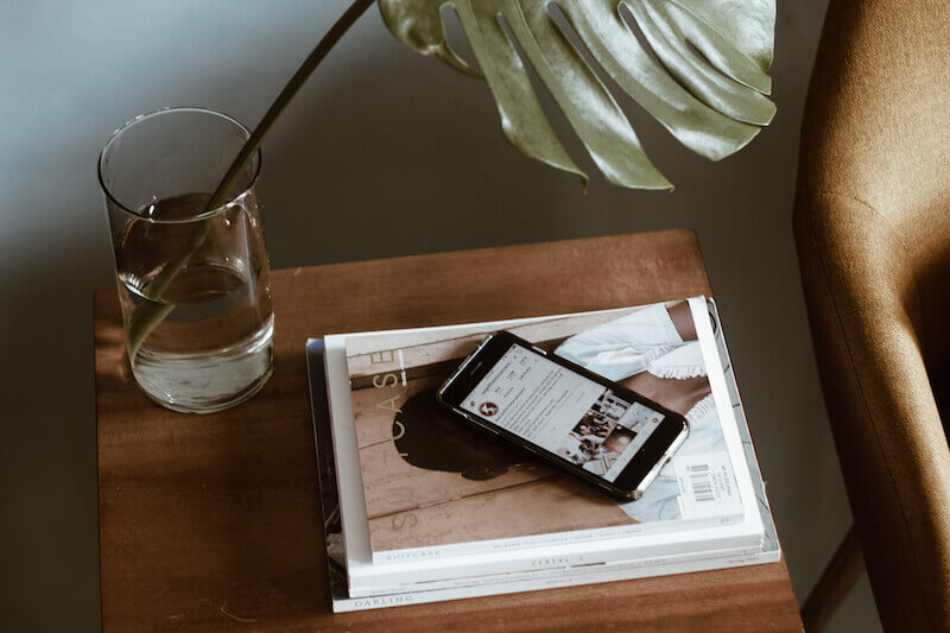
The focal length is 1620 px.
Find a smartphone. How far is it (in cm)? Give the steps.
Location: (565, 415)
Edges: (456, 369), (667, 460)
Size in pixels = √((667 - 456)² + (460 - 369)²) = 230 px
True size ≈ 13.2 cm
Distance = focal length · true size / size in pixels = 1620 · 13.2 / 230 = 93.0 cm
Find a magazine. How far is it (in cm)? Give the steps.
Location: (529, 576)
Edges: (325, 519), (774, 537)
Size in pixels = √((774 - 325)² + (537 - 519)²) = 449 px
True size ≈ 25.3 cm
Distance = focal length · true size / size in pixels = 1620 · 25.3 / 449 = 91.3 cm
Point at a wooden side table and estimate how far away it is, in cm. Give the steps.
Location: (261, 459)
Edges: (100, 501), (708, 292)
Size in pixels = √((708 - 100)² + (501 - 292)²) = 643 px
True size ≈ 38.1 cm
Distance = focal length · true size / size in pixels = 1620 · 38.1 / 643 = 96.0 cm
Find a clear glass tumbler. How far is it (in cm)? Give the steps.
Location: (189, 260)
Edges: (165, 111), (210, 412)
Size in pixels = √((210 - 165)² + (412 - 111)²) = 304 px
True size ≈ 17.7 cm
Distance = focal length · true size / size in pixels = 1620 · 17.7 / 304 = 94.3 cm
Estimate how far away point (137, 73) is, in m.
1.172
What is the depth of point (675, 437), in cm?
91.6
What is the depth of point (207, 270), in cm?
93.5
